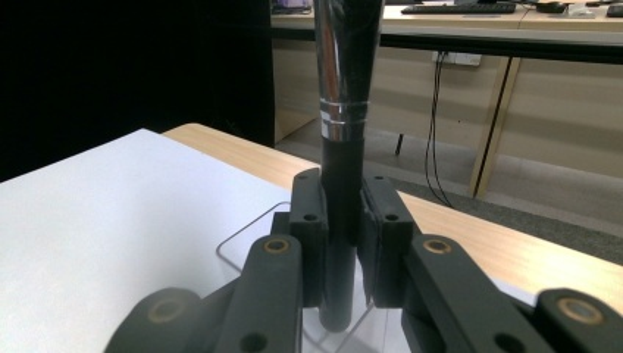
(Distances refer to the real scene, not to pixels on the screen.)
Operator: Please estimate how far the spot at 332,105 lies from the spot at 307,143. Tell me briefly.
Robot: Straight line: 192.4 cm.
Operator: Please estimate how far the spot at 250,96 lies from the spot at 90,334. Tell me briefly.
Robot: Straight line: 117.1 cm.
Operator: Please estimate how far the spot at 296,163 lies from the spot at 529,81. Tell me briefly.
Robot: Straight line: 103.5 cm.
Operator: Determine whether the spot at 307,143 is positioned farther from the camera than the spot at 520,118. Return a boolean.
Robot: True
Operator: How far is the spot at 250,96 from where the picture was taken? Tell me briefly.
Robot: Maybe 132.6 cm.
Operator: I'd like the distance from the camera to the spot at 296,163. Answer in a sentence.
Robot: Its depth is about 50.1 cm.
